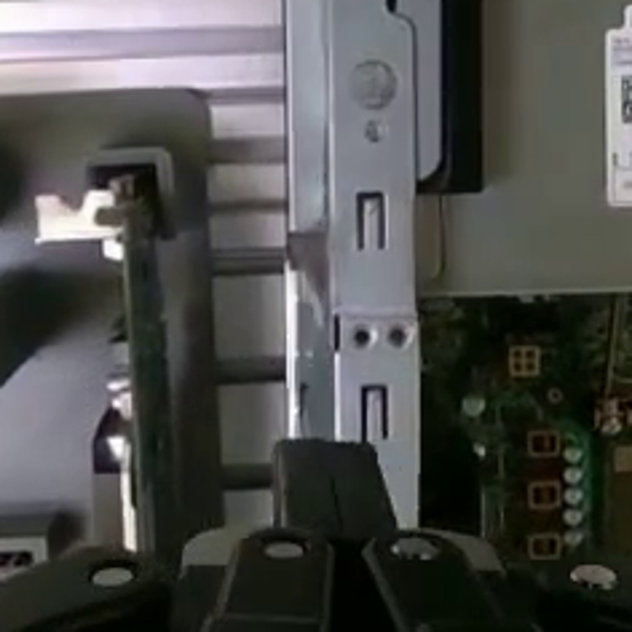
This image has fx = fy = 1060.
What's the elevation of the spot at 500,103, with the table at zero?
154 millimeters.
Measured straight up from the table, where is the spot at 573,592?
272 millimeters.
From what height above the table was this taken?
377 millimeters.
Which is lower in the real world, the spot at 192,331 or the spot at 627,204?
The spot at 192,331.
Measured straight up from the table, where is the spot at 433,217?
155 millimeters.
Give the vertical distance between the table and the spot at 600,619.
274 millimeters.
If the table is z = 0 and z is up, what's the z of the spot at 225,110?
0 millimeters.
